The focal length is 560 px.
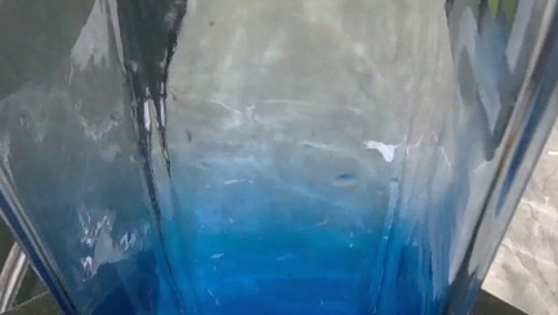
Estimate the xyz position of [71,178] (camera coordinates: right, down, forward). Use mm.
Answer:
(-27, 3, 75)

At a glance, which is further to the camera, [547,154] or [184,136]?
[547,154]

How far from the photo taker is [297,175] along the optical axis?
0.077 meters

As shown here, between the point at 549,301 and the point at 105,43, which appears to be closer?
the point at 105,43

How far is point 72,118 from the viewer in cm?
7.1

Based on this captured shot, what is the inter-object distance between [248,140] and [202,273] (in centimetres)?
2.5

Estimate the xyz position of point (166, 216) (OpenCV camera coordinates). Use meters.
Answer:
(-0.016, 0.009, 0.081)

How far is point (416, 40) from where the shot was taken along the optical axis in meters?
0.067

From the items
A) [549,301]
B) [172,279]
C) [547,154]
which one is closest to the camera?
[172,279]

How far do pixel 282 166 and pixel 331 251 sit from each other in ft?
0.053

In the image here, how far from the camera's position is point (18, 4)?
0.063 meters

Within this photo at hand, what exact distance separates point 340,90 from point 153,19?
0.95 inches

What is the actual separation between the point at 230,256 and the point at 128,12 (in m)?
0.038

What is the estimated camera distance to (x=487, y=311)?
9.1 cm

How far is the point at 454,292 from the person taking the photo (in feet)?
0.289

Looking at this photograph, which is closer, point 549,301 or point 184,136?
point 184,136

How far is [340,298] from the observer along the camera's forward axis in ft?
0.287

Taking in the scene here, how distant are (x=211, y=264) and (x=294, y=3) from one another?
0.134 ft

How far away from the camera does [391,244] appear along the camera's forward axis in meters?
0.082

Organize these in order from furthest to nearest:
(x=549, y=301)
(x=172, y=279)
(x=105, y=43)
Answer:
1. (x=549, y=301)
2. (x=172, y=279)
3. (x=105, y=43)

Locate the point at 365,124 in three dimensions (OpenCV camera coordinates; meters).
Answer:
(0.011, -0.004, 0.073)

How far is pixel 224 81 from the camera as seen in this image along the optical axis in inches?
2.80
